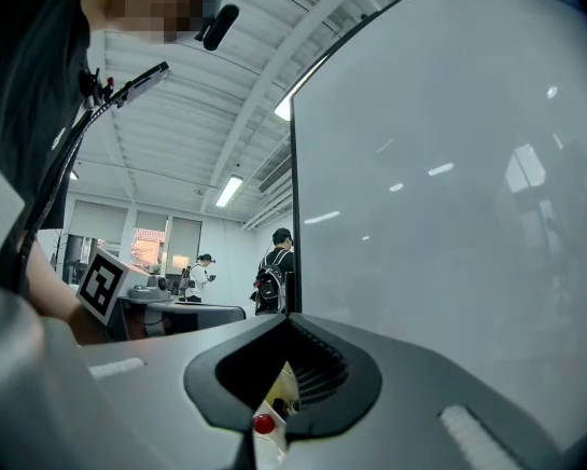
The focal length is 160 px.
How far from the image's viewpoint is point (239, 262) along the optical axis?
149.59 inches

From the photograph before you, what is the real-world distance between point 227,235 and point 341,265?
396.2 centimetres

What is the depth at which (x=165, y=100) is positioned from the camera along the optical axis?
1241 mm

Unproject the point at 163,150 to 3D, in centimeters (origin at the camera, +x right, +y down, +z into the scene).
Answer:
(-201.3, -131.5, 192.1)

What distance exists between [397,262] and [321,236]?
0.137 meters

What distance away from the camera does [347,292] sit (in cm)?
23.2

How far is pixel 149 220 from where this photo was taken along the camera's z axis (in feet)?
10.388

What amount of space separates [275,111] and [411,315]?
5.472ft

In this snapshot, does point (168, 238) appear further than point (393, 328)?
Yes

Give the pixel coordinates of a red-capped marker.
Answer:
(262,424)

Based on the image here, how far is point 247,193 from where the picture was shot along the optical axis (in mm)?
3306

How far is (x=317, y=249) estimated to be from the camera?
292 mm

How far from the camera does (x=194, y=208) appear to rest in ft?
11.441

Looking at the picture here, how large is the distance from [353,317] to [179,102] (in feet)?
8.007

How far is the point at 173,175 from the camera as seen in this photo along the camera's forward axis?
2.456 meters

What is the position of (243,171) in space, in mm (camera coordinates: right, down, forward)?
(-880, -1128, 2712)

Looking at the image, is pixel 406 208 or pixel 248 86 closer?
pixel 406 208

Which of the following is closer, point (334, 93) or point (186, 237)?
point (334, 93)
